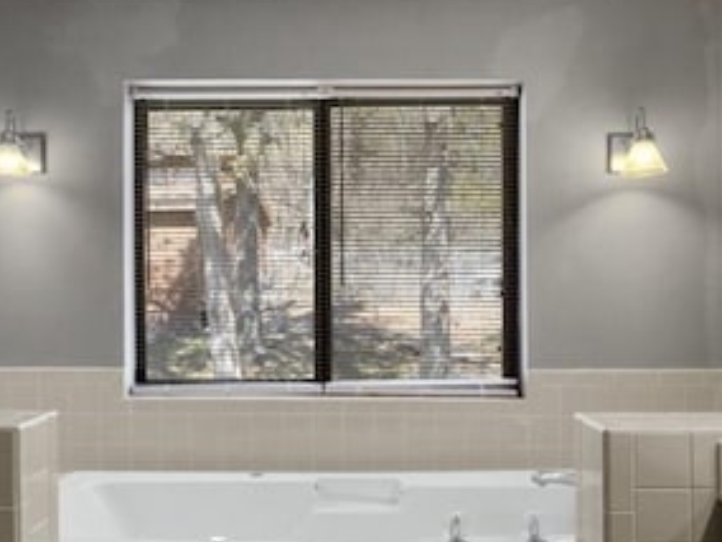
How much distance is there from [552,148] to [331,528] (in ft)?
5.20

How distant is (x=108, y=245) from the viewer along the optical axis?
315 centimetres

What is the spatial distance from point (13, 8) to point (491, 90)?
5.92ft

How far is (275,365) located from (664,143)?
5.46 feet

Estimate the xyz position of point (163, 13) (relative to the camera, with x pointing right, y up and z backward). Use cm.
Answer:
(-73, 94, -317)

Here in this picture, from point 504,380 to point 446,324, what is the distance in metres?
0.31

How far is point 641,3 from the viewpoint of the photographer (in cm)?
325

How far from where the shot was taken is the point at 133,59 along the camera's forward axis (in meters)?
3.17

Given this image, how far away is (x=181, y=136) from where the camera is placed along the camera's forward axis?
329 cm

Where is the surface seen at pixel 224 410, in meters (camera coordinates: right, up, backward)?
(-0.51, -0.52, -3.12)

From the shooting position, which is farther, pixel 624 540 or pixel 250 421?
pixel 250 421

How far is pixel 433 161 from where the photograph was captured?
3.30 meters

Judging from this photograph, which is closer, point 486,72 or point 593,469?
point 593,469

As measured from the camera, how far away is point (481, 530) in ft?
9.48

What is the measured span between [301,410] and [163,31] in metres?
1.48

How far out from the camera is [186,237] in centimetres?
326

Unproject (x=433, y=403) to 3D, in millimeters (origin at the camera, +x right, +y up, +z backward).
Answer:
(262, -490, -3136)

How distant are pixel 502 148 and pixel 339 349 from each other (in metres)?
0.99

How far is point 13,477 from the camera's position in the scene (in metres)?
1.60

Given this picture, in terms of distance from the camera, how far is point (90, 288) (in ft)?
10.3

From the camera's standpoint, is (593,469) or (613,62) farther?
(613,62)
